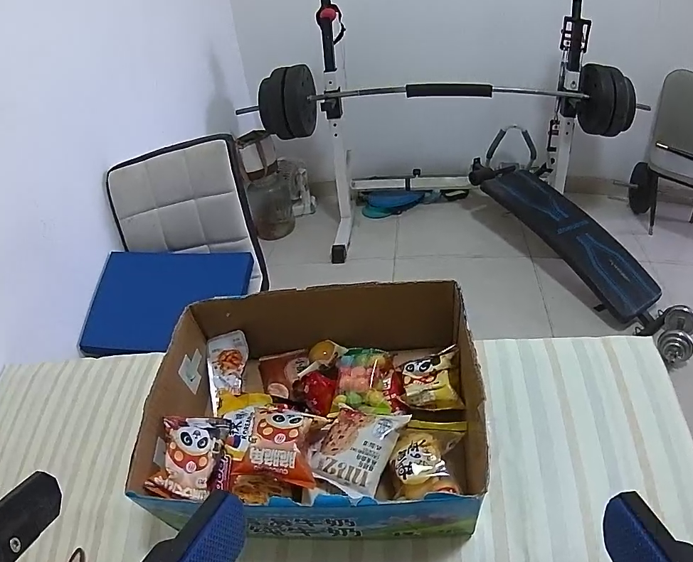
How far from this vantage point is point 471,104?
6.029ft

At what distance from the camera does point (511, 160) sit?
6.373 feet

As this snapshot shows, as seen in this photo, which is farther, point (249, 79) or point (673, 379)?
point (249, 79)

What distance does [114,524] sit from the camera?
1.372 ft

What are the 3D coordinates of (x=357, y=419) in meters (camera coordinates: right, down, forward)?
(0.009, 0.133, 0.409)

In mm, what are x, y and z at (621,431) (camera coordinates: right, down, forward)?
(306, 161, 401)

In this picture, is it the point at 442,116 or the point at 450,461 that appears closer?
the point at 450,461

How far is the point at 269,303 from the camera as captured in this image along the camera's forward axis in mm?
503

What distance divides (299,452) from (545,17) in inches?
76.26

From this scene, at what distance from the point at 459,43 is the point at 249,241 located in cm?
129.6

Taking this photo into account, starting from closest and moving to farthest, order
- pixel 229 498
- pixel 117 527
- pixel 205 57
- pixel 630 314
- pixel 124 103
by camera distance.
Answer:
pixel 229 498
pixel 117 527
pixel 124 103
pixel 630 314
pixel 205 57

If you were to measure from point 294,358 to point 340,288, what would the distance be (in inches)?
4.50

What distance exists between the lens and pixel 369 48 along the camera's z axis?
176.2 cm

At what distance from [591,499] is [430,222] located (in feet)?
5.658

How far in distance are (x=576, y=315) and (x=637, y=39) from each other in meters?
1.341

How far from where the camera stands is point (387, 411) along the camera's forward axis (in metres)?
0.437

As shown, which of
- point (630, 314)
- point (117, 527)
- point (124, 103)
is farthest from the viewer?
point (630, 314)

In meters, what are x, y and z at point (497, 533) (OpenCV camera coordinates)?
(0.139, 0.239, 0.349)

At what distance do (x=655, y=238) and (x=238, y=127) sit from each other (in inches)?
79.43

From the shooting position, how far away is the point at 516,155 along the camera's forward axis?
192.5 cm

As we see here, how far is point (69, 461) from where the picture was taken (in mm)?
497

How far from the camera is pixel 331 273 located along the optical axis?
5.961 ft

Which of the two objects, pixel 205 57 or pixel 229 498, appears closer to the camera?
pixel 229 498
